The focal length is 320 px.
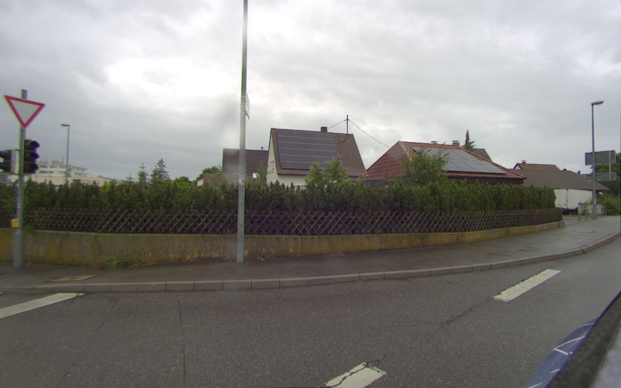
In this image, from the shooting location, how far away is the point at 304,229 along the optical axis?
8254mm

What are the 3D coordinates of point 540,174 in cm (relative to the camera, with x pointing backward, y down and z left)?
(-3542, -165, -2585)

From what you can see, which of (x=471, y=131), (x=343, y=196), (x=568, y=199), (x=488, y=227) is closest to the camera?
(x=343, y=196)

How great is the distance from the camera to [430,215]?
29.6 feet

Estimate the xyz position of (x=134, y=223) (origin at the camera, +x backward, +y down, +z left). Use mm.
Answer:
(-7853, 788, 4204)

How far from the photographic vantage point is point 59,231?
8216 mm

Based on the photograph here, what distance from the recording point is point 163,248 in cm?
774

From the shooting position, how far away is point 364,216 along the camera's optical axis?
839 centimetres

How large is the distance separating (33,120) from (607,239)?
16.8 meters

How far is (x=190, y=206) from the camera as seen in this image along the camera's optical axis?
807 centimetres

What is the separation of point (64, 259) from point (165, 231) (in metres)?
2.55

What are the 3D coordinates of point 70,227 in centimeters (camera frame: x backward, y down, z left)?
(-821, 91, 604)

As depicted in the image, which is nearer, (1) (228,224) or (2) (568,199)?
(1) (228,224)

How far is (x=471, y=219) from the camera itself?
382 inches

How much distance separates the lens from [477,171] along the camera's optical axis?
745 inches

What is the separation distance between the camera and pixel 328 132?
115ft

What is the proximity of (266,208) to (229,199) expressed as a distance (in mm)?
996

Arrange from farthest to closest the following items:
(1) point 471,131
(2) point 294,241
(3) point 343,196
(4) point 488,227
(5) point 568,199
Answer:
(1) point 471,131 → (5) point 568,199 → (4) point 488,227 → (3) point 343,196 → (2) point 294,241

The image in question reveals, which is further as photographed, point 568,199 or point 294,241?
point 568,199

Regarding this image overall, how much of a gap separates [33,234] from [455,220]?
11.6 metres

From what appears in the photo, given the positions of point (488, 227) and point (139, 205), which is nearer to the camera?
point (139, 205)

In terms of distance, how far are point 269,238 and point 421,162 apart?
8.83m

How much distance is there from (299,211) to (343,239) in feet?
4.31
